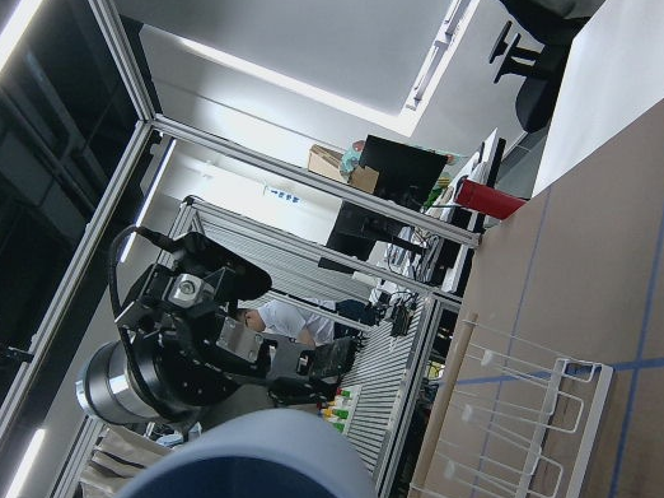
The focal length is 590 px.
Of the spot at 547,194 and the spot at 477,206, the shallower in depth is the spot at 547,194.
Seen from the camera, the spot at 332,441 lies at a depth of 0.17 m.
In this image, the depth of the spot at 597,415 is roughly 0.70 m.
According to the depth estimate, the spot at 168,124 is 1.51 m from the camera.
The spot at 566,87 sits 1.61 m from the camera.
